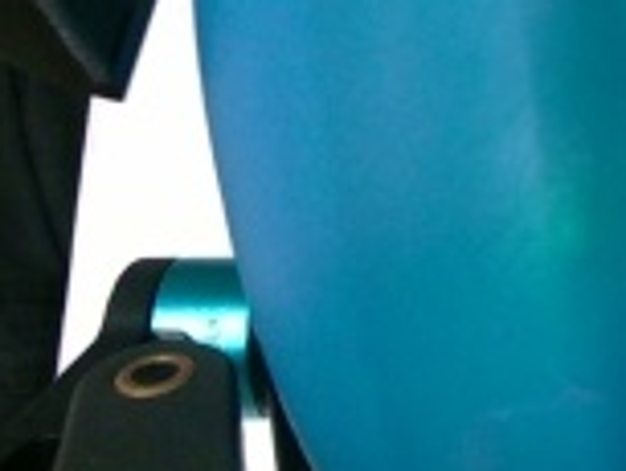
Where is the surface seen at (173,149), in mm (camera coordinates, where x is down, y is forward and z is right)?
(-33, 353, -50)

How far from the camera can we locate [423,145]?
51 mm

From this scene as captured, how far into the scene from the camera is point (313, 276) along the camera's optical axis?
0.061m

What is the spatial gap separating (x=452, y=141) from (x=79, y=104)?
35.4 centimetres

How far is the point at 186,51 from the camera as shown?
36.2cm

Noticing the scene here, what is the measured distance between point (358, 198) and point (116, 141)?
1.035 feet

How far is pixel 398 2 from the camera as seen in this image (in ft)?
0.159

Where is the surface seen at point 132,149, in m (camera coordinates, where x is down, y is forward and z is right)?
(-0.033, 0.357, -0.066)

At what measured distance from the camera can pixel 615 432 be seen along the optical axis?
5.4 cm

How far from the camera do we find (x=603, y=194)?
0.048 m

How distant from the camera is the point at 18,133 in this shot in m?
0.388

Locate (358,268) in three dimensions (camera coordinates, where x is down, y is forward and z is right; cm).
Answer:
(0.2, 5.8, 0.3)

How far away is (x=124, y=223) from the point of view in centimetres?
35.1

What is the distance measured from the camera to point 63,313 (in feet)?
1.203
